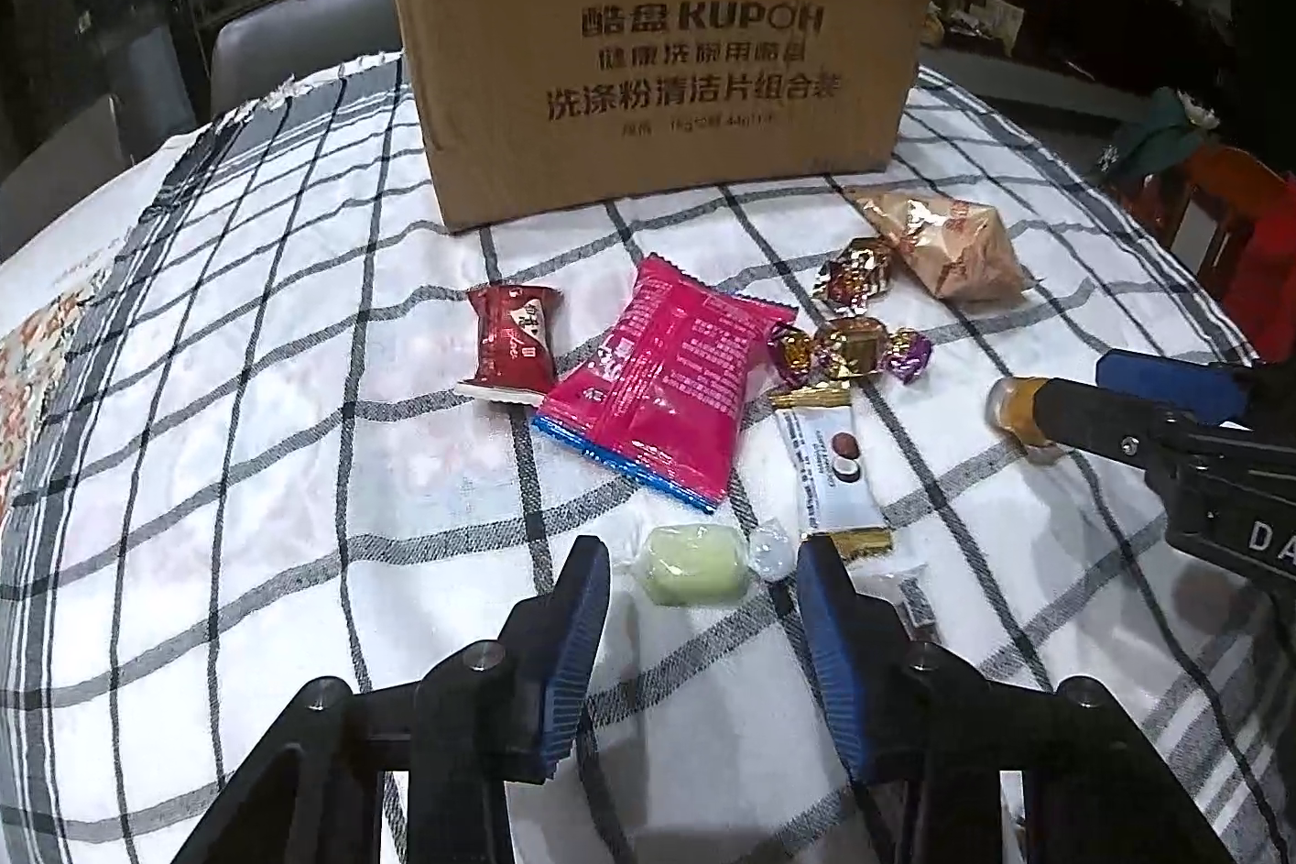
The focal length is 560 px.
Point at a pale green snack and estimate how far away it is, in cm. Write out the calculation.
Location: (686, 563)
Edges: (635, 567), (746, 563)
Size in pixels = √((746 - 635)² + (567 - 563)²) = 111 px
True size ≈ 2.8 cm
Depth = focal length × true size / size in pixels = 560 × 2.8 / 111 = 14.1 cm
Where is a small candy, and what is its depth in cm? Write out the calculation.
Location: (792, 349)
Edges: (790, 325), (790, 385)
Size in pixels = 385 - 325 = 60 px
True size ≈ 1.9 cm
Depth = focal length × true size / size in pixels = 560 × 1.9 / 60 = 17.7 cm
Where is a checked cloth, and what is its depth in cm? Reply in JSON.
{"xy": [263, 494], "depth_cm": 14.4}
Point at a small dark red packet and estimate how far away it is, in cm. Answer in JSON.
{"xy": [517, 366], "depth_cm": 16.1}
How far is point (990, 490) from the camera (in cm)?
16.0
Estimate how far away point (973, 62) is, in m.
1.851
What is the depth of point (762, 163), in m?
0.253
